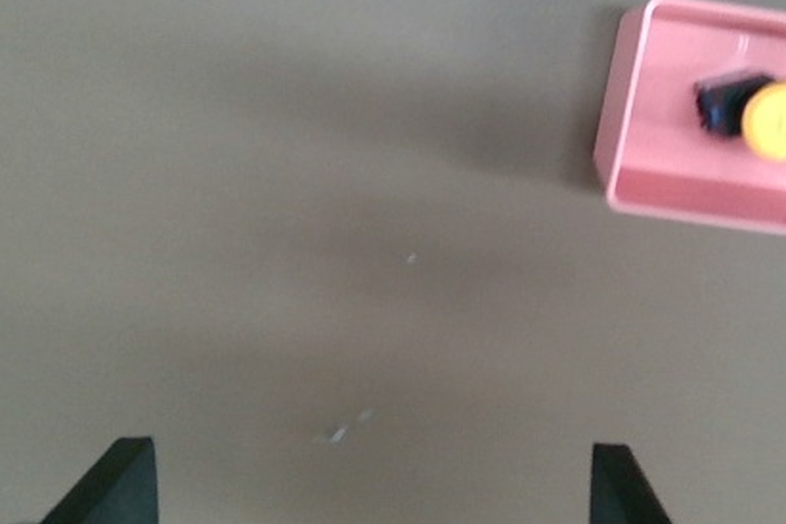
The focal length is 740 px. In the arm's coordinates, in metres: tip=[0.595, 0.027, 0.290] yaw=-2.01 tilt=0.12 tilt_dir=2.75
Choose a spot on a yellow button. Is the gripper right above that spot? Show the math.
Yellow button: at (783, 113)
Going straight down, the gripper lands at: (403, 178)
Gap right in the picture: about 0.187 m
Gap up in the picture: about 0.047 m
Picture right, in the arm's axes = (cos(yaw), sin(yaw)) = (cos(-2.01), sin(-2.01)) = (-0.425, -0.905)
Picture up, in the arm's axes = (-sin(yaw), cos(yaw)) = (0.905, -0.425)
Move = gap right * picture right + gap up * picture up = 0.187 * (-0.425, -0.905) + 0.047 * (0.905, -0.425) = (-0.037, -0.189) m
Target = tip + move = (0.595, 0.027) + (-0.037, -0.189) = (0.558, -0.162) m
Distance to move = sqrt((-0.037)^2 + (-0.189)^2) = 0.193 m
Lined up (within 0.02 m)? 0.193 >= 0.02, so no
